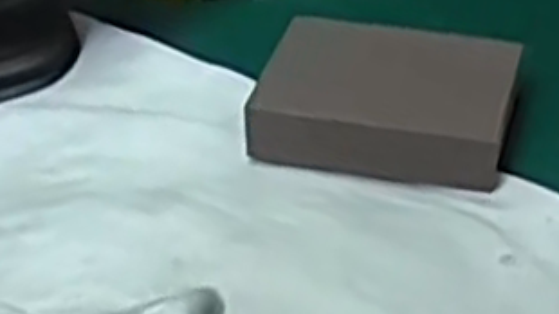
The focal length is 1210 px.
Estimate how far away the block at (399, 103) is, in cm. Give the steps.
Opposite edges: (257, 81), (511, 119)
Real span ≈ 10.4 cm
Span in pixels = √((511 - 257)² + (119 - 81)²) = 257 px
Distance from the camera = focal length × real span / span in pixels = 1210 × 10.4 / 257 = 49.0 cm
